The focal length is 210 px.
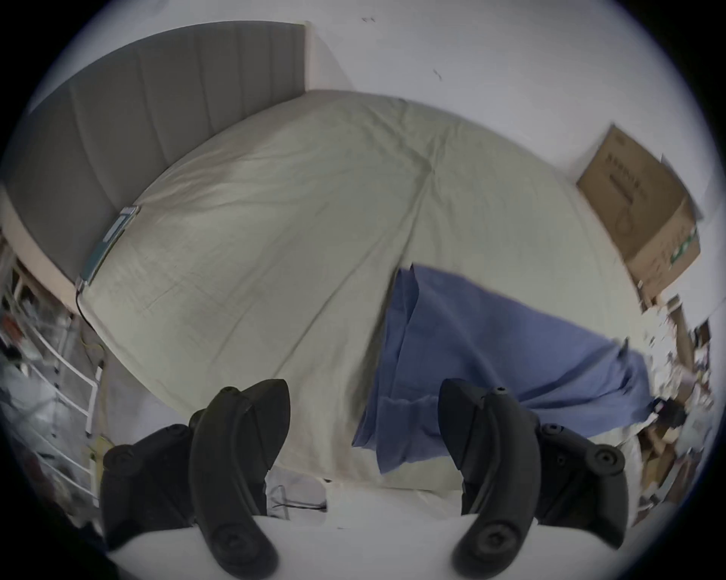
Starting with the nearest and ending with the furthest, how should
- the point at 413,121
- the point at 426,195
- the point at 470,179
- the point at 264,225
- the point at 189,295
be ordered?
the point at 189,295
the point at 264,225
the point at 426,195
the point at 470,179
the point at 413,121

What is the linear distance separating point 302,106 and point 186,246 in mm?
638

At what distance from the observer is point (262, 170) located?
0.290 metres

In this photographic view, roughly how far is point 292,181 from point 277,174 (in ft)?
0.123

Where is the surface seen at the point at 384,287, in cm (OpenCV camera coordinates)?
(2.0, -0.3, 20.5)

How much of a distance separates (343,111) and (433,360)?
0.680 m

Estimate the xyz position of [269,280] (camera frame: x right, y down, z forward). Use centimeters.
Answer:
(-8.9, -1.0, 19.3)

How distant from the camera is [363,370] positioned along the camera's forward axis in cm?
16.2

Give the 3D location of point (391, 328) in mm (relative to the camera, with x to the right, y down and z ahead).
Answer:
(24, 31, 178)

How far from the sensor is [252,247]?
8.34 inches

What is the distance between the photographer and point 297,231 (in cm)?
23.0

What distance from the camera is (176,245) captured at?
200 mm

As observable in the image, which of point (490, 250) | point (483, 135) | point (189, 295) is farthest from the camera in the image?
point (483, 135)

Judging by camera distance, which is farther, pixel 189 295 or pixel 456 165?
pixel 456 165

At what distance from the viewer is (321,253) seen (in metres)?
0.217

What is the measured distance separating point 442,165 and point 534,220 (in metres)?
0.219

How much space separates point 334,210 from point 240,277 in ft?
0.446

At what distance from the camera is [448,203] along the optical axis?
0.964 feet

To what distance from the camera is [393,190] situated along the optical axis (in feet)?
0.947

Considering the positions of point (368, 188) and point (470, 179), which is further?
point (470, 179)

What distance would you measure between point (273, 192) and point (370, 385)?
26.9 cm

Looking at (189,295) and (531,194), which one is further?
(531,194)

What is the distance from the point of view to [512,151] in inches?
22.52
